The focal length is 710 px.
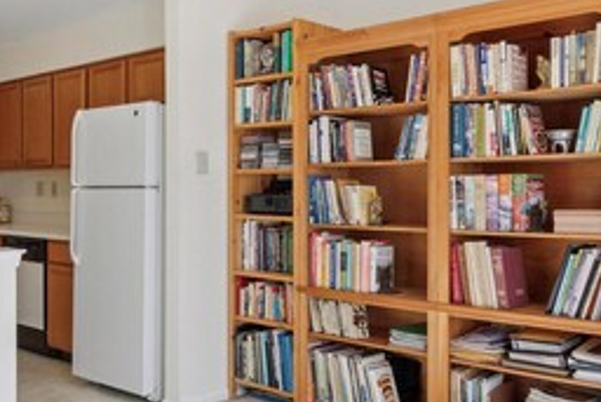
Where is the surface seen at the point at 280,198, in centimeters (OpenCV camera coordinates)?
(-11, -2, 377)

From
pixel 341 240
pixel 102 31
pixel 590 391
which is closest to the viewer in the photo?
pixel 590 391

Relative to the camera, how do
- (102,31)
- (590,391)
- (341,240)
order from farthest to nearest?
1. (102,31)
2. (341,240)
3. (590,391)

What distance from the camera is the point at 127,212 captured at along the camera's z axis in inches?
153

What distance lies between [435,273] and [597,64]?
109cm

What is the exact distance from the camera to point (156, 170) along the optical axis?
12.5ft

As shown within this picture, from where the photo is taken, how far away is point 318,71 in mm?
3575

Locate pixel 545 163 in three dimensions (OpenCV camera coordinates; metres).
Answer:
(1.11, -0.18, 3.24)

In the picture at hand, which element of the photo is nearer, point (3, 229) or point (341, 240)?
point (341, 240)

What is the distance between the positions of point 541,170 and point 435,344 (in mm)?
924

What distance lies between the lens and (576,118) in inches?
123

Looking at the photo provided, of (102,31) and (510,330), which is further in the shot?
(102,31)

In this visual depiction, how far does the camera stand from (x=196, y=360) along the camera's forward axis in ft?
12.5

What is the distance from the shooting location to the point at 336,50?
344 cm

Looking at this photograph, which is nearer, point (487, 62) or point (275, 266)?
point (487, 62)

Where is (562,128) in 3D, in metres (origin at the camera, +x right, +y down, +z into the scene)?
(1.15, -0.33, 3.15)

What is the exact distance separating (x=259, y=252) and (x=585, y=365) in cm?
177

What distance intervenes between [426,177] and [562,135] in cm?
83

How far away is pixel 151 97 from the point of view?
4432mm

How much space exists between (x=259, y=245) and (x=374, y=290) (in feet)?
2.60

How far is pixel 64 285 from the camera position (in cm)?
466

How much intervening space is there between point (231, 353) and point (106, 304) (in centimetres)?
76

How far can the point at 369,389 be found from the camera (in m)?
3.38
